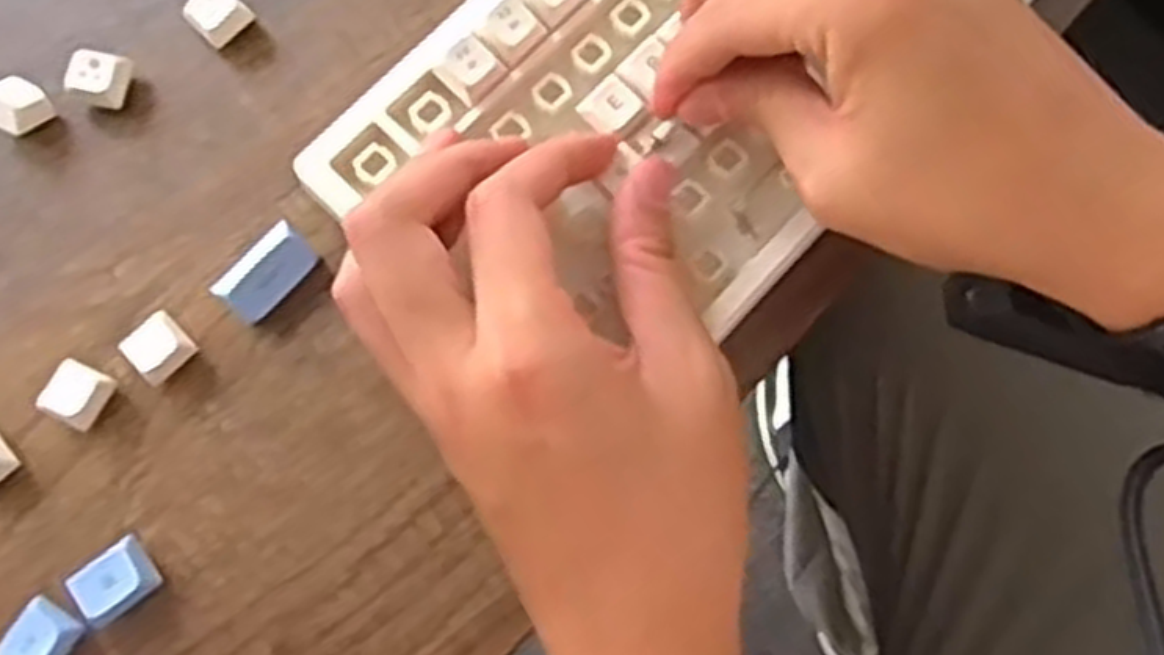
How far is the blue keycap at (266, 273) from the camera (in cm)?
38.0
